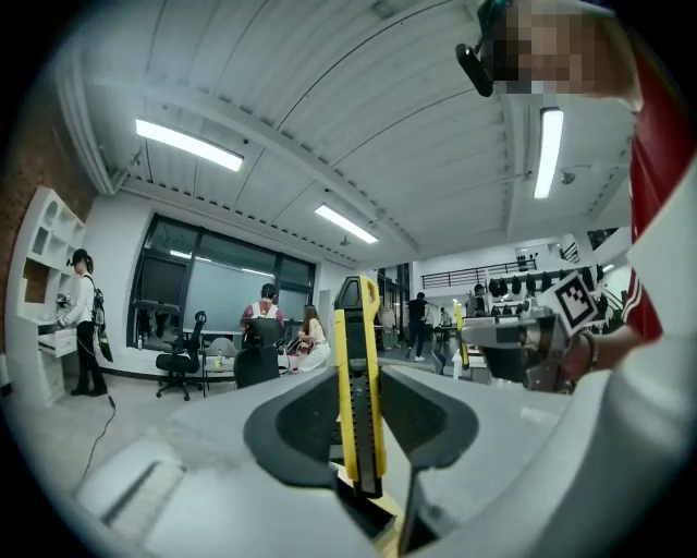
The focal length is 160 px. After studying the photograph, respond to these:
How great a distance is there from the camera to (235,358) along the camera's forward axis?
545mm

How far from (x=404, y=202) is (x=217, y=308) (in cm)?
356.2

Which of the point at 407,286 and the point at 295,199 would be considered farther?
the point at 407,286

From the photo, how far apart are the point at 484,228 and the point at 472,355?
236.3cm

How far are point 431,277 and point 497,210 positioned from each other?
3392 mm

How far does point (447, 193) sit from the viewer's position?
1.890 metres

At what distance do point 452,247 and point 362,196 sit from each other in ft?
7.205

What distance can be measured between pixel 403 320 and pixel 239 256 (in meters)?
4.990

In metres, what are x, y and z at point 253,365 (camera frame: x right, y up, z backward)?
(-0.467, -0.388, -0.655)

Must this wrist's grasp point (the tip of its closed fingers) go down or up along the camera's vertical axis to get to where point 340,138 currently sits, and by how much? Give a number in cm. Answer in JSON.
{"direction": "up", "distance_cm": 147.4}

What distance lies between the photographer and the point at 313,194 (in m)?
2.111

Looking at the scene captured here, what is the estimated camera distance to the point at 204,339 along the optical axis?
2252mm

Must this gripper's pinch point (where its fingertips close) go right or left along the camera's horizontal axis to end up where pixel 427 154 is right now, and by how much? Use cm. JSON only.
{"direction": "right", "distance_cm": 78.1}

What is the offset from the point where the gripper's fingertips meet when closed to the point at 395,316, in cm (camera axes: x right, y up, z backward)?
(136.0, -100.3, -491.4)

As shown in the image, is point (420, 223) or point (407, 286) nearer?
point (420, 223)

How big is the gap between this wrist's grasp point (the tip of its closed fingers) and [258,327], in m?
0.679

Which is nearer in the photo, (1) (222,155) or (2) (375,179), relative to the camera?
(1) (222,155)

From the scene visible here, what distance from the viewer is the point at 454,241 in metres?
3.004

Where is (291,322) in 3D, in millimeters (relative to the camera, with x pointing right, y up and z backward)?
(-1339, -852, -3413)

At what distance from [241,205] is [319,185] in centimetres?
142.1

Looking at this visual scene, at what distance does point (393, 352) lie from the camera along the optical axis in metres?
4.323

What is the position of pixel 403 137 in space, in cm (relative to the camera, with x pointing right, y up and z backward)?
(49.2, 140.8, -124.0)

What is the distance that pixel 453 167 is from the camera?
146.8 centimetres

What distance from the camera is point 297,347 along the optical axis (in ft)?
10.370

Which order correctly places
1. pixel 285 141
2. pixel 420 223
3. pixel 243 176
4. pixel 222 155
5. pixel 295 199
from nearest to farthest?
pixel 222 155, pixel 285 141, pixel 243 176, pixel 295 199, pixel 420 223

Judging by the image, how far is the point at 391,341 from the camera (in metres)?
4.839

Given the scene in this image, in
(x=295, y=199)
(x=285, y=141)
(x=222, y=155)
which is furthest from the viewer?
(x=295, y=199)
